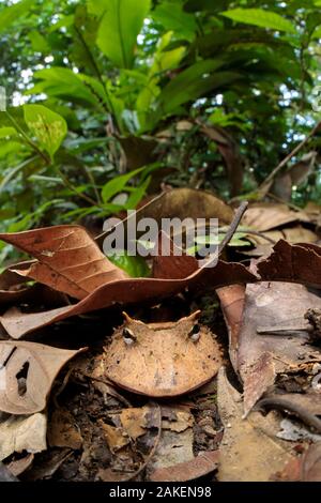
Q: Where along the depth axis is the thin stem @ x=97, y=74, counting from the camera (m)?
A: around 1.72 m
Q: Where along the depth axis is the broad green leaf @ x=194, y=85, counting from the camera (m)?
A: around 1.77 m
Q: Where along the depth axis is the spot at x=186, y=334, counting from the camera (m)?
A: around 1.13 m
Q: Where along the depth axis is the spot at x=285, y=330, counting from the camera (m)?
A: around 1.11 m
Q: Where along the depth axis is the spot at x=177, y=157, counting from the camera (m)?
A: around 2.02 m
